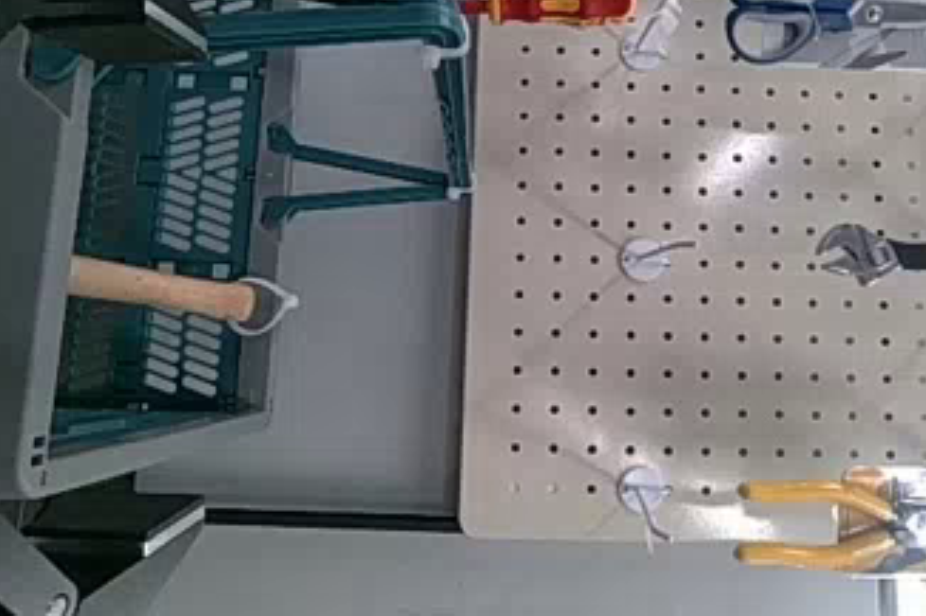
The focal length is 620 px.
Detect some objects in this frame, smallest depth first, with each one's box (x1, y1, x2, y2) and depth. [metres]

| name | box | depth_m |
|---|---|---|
| wooden handled tool | [68, 255, 256, 324] | 0.262 |
| white pegboard hook | [616, 466, 673, 554] | 0.459 |
| white pegboard hook | [619, 238, 696, 284] | 0.481 |

